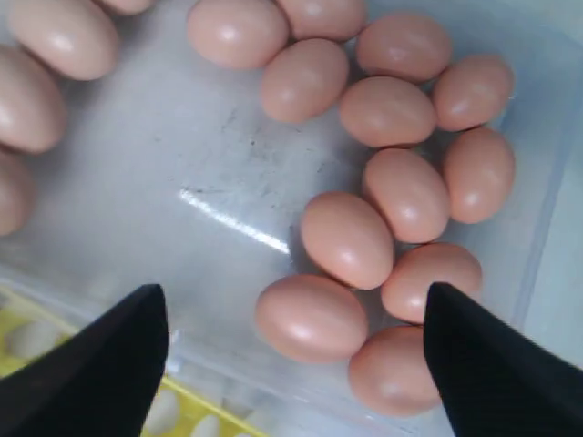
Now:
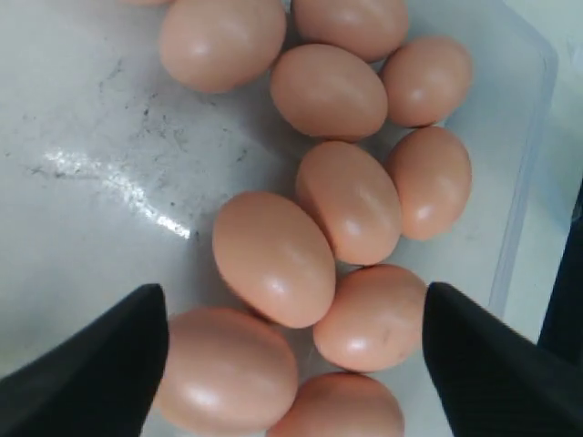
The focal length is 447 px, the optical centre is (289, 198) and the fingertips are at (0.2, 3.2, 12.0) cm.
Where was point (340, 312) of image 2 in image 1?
[400, 278]
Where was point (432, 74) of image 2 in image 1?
[474, 87]
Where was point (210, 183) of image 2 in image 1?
[299, 189]
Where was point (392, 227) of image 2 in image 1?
[440, 211]
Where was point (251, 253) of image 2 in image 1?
[327, 235]
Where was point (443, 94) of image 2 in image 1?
[484, 101]
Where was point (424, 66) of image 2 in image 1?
[467, 82]
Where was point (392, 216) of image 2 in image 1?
[439, 203]
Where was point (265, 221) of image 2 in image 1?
[336, 211]
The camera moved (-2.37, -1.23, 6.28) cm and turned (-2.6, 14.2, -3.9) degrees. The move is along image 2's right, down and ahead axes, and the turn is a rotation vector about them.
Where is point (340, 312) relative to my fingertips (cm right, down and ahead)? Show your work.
Same point in image 1: (400, 278)
Lens distortion: small
With the camera's turn undone = (400, 278) rotated by (2.6, -14.2, 3.9) degrees = (282, 259)
Shift in x = 282 - 340 = -58 px
Pixels from centre = 282 - 289 = -7 px
Depth = (focal length * move right - pixels from centre * move ahead) / shift = (447 * (-2.37) - (-7) * 6.28) / (-58) = (-1059.39 - (-43.96)) / (-58) = -1015.43 / (-58) = 17.5 cm
Right of the camera = (x - centre x) * depth / focal length = (340 - 289) * 17.5 / 447 = 2.0 cm
Down from the camera = (y - centre y) * depth / focal length = (312 - 198) * 17.5 / 447 = 4.5 cm
From the fingertips = (right, down, depth) - fingertips = (2.0, 4.5, 17.5) - (0.2, 3.2, 12.0) = (1.8, 1.3, 5.5) cm
Between the fingers? no
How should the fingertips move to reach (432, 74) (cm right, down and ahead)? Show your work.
Same point in image 1: (474, 87)
Lens distortion: small
With the camera's turn undone = (474, 87) rotated by (2.6, -14.2, 3.9) degrees = (363, 82)
Shift in x = 363 - 432 = -69 px
Pixels from centre = 363 - 289 = 74 px
Depth = (focal length * move right - pixels from centre * move ahead) / shift = (447 * (-2.37) - 74 * 6.28) / (-69) = (-1059.39 - 464.72) / (-69) = -1524.11 / (-69) = 22.1 cm
Right of the camera = (x - centre x) * depth / focal length = (432 - 289) * 22.1 / 447 = 7.1 cm
Down from the camera = (y - centre y) * depth / focal length = (74 - 198) * 22.1 / 447 = -6.1 cm
From the fingertips = (right, down, depth) - fingertips = (7.1, -6.1, 22.1) - (0.2, 3.2, 12.0) = (6.9, -9.3, 10.1) cm
Between the fingers? no
